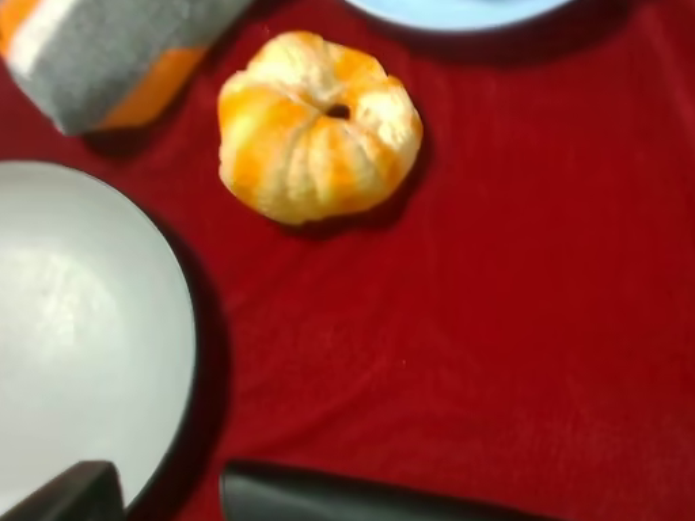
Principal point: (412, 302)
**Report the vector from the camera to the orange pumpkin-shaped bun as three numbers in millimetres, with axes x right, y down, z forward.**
(-47, -90, 426)

